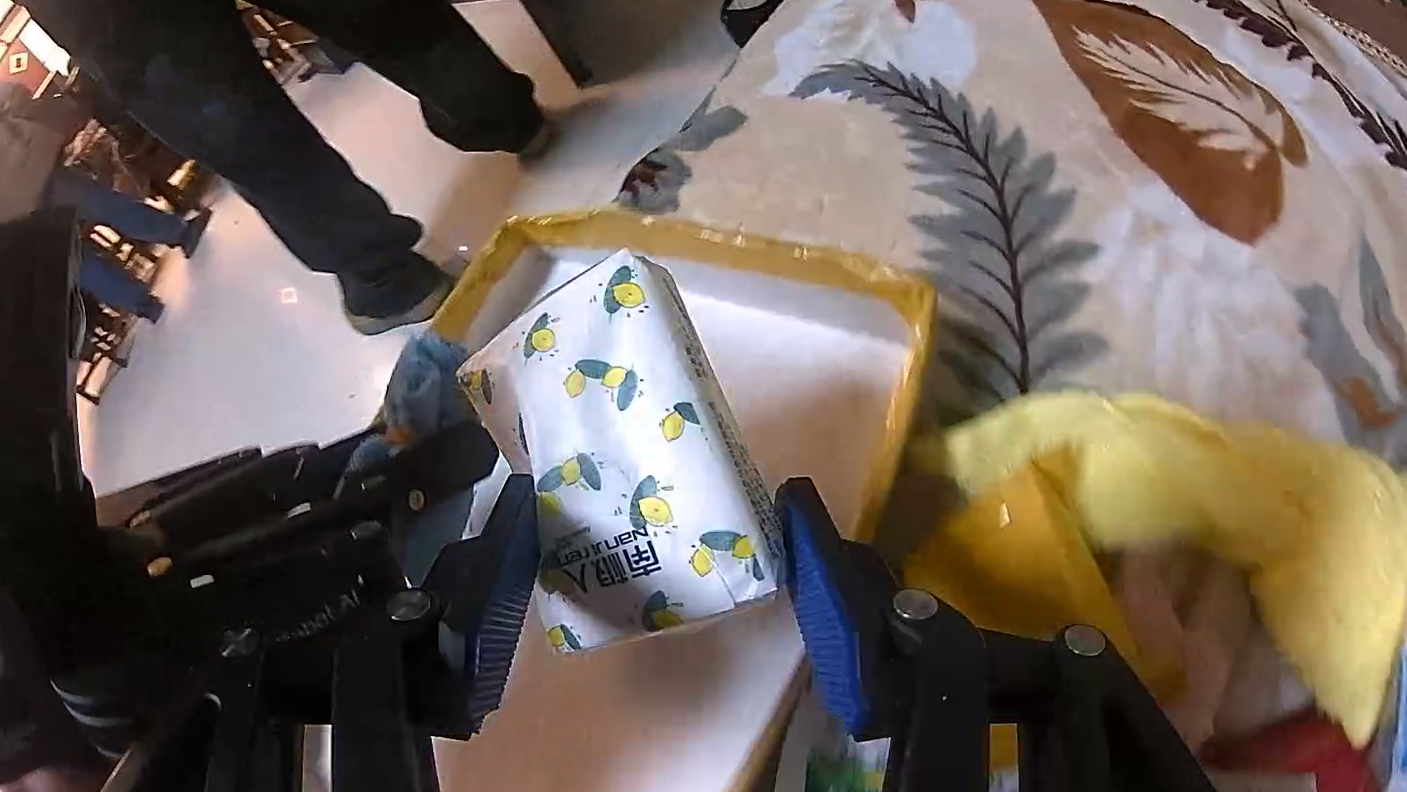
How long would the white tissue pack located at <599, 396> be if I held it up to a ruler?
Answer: 0.072 m.
